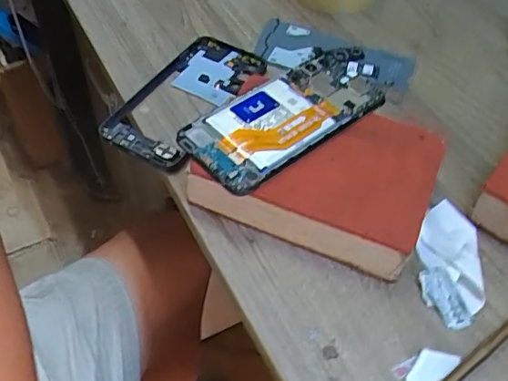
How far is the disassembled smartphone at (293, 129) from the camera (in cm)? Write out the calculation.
Edge pixels: (195, 160), (364, 52)
Real size across the line of sight ≈ 15.1 cm
Size in pixels = √((364 - 195)² + (160 - 52)²) = 201 px
Focal length ≈ 530 px
Distance from the camera = focal length · real size / size in pixels = 530 · 15.1 / 201 = 39.8 cm
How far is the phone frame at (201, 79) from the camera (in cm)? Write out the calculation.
Edge pixels: (237, 47), (131, 154)
Real size across the line of sight ≈ 13.2 cm
Size in pixels = √((237 - 131)² + (154 - 47)²) = 151 px
Distance from the camera = focal length · real size / size in pixels = 530 · 13.2 / 151 = 46.3 cm
